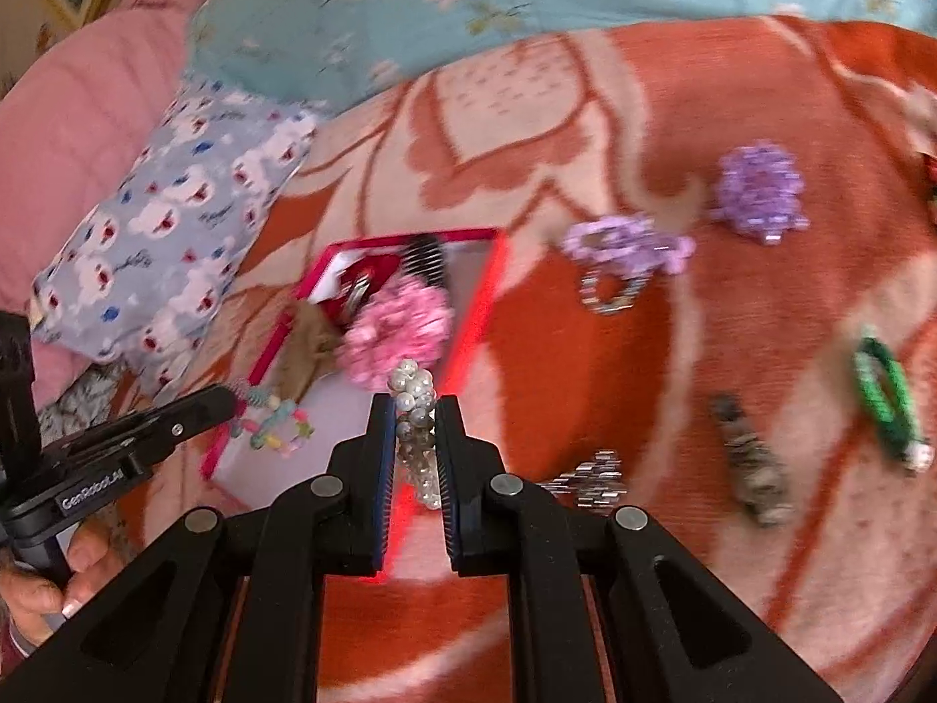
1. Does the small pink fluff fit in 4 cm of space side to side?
No
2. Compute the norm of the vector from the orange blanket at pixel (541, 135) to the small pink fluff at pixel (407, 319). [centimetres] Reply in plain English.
They're about 26.3 cm apart.
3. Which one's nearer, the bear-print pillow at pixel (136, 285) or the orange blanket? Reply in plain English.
Should be the orange blanket.
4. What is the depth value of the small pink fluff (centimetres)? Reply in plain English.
Roughly 29.5 cm from the viewpoint.
